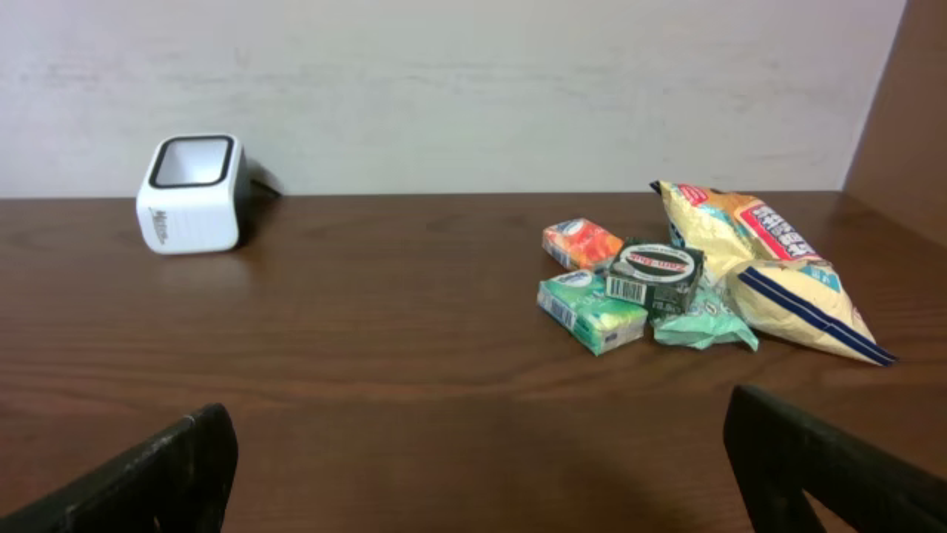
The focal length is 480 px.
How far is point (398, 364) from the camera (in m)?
0.350
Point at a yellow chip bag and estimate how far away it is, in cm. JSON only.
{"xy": [764, 267], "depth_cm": 34.6}
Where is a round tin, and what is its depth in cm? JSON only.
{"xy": [653, 273], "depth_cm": 36.6}
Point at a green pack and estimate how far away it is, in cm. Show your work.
Location: (594, 314)
Opposite edges: (556, 277), (630, 341)
Size in pixels = √((630 - 556)² + (341 - 277)²) = 98 px
Actual size ≈ 7.7 cm
Depth = focal length · actual size / size in pixels = 480 · 7.7 / 98 = 37.7 cm
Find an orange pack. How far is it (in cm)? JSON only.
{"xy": [583, 243], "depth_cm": 45.3}
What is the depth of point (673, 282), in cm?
35.6
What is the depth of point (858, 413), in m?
0.317
